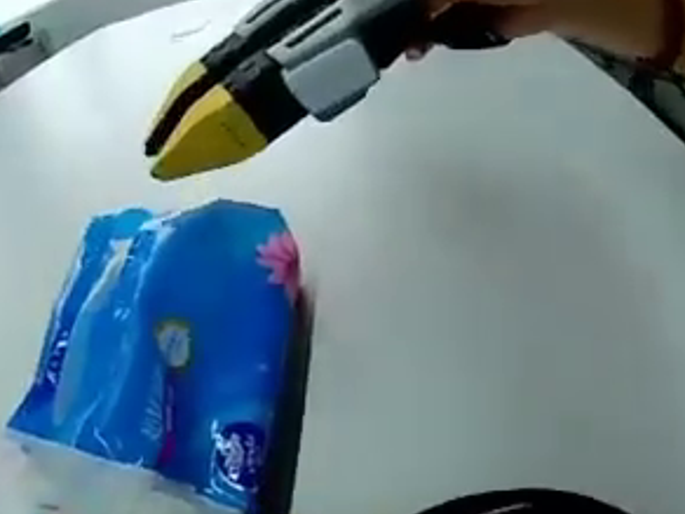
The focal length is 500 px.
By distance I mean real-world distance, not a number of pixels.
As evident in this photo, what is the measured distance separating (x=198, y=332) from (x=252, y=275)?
3.2 centimetres

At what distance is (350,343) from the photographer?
21.6 centimetres

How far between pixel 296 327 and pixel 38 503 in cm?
14.0

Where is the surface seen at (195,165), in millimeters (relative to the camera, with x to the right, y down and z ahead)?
(-57, -37, 187)

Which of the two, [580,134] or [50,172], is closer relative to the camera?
[580,134]

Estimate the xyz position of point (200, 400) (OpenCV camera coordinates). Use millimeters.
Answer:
(-47, 48, 157)

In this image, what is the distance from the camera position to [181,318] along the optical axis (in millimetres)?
166

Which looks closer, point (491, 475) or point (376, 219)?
point (491, 475)

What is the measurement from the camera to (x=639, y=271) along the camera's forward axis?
0.737 feet

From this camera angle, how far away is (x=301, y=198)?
316 mm

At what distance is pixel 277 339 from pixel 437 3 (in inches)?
5.55

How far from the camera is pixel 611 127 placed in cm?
33.9

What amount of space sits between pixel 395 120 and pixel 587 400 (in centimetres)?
27.1

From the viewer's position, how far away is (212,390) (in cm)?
16.0

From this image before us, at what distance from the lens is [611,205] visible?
26.8cm

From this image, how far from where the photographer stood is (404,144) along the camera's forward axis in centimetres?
35.3

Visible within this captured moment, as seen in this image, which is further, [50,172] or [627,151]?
[50,172]

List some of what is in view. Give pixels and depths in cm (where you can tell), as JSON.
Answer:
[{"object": "blue plastic tissue pack", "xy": [172, 348], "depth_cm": 16.0}, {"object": "coiled black cable", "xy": [552, 503]}, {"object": "white table", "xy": [524, 289], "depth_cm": 22.7}]
